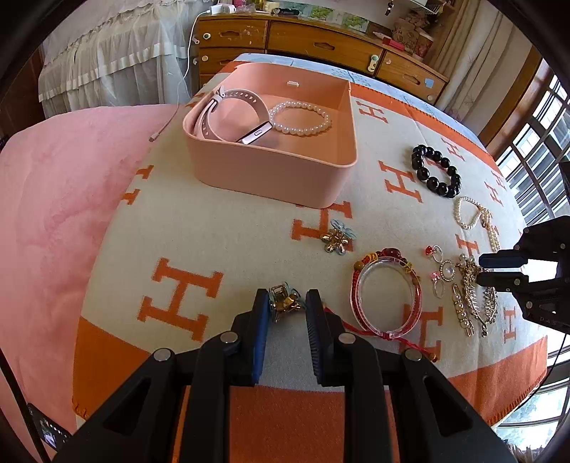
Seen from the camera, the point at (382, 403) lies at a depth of 4.6 cm.
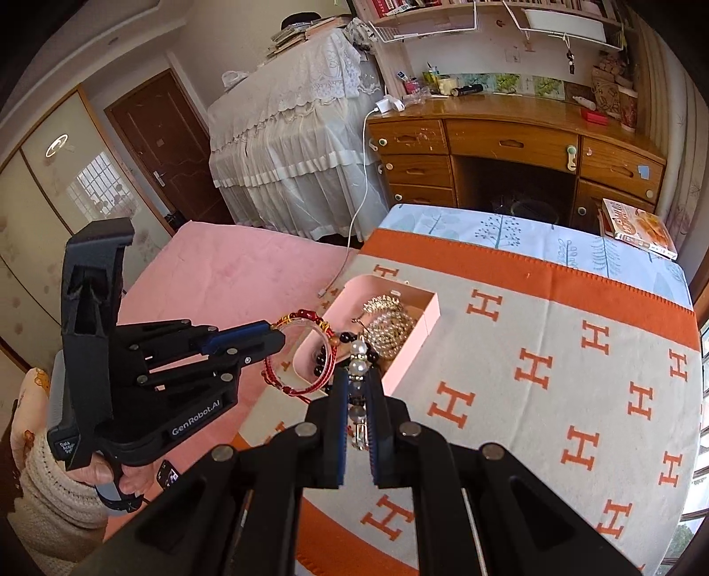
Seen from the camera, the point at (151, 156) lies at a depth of 198.2 cm.
